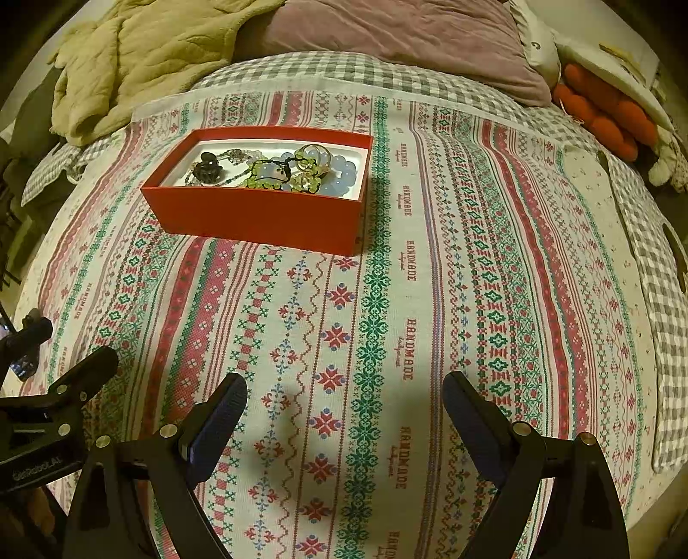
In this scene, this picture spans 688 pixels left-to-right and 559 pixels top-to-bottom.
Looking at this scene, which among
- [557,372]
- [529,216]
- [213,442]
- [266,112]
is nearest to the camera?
[213,442]

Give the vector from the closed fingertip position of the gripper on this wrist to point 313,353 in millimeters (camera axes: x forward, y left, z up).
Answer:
(37, 21, 4)

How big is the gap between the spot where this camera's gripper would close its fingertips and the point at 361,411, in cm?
3.8

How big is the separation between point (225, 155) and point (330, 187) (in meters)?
0.112

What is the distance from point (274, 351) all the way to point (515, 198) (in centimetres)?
29.7

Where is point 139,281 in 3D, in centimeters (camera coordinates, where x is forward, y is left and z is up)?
(17.8, 17.6, 1.8)

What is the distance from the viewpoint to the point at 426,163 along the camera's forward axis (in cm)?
24.8

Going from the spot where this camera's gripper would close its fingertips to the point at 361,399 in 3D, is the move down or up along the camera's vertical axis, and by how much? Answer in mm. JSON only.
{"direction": "down", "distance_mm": 23}

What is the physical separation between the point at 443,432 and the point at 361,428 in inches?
2.06

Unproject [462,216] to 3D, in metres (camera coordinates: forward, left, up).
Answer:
(0.222, -0.110, 0.080)

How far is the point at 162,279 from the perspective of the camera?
18.0cm

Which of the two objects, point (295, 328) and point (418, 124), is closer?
point (295, 328)

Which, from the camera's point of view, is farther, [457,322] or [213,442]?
[457,322]

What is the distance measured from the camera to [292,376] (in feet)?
0.522

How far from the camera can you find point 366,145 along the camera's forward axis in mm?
198

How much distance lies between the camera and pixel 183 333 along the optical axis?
16.5 centimetres

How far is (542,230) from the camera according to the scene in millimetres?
222

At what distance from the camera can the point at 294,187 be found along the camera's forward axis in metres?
0.165

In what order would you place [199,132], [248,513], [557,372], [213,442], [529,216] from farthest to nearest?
[529,216] > [199,132] > [557,372] > [248,513] > [213,442]

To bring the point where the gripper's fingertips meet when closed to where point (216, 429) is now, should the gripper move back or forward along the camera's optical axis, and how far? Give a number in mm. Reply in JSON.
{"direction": "back", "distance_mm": 53}

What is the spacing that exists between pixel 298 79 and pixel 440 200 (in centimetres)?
28.6

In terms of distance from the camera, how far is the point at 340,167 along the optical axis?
189 millimetres

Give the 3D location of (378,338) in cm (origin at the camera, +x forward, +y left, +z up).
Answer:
(17.0, -2.2, -2.4)

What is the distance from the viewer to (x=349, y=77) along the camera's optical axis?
30.2cm

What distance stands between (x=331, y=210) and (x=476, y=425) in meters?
0.141

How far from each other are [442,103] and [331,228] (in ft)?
1.038

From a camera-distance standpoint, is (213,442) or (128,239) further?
(128,239)
